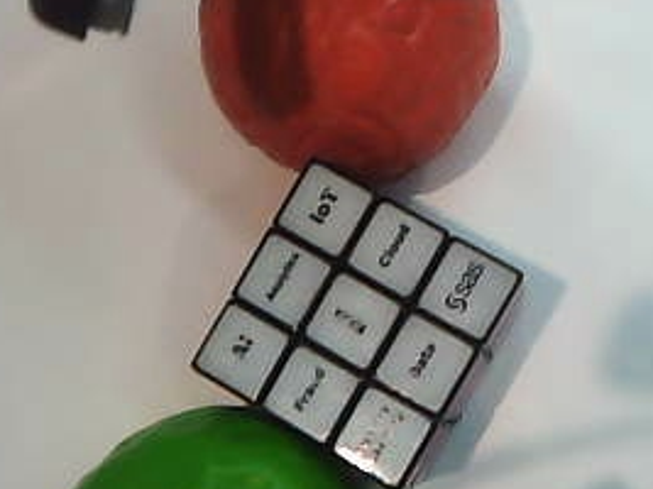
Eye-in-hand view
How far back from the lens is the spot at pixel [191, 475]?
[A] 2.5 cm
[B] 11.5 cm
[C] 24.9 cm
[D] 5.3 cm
C
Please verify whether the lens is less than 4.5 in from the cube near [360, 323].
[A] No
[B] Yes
A
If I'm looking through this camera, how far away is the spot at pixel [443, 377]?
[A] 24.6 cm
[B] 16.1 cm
A
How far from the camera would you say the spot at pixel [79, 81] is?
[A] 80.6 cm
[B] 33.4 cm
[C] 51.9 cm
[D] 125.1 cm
B
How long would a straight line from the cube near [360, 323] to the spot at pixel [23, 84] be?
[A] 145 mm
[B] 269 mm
A
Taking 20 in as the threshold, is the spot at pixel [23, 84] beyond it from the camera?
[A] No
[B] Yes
A
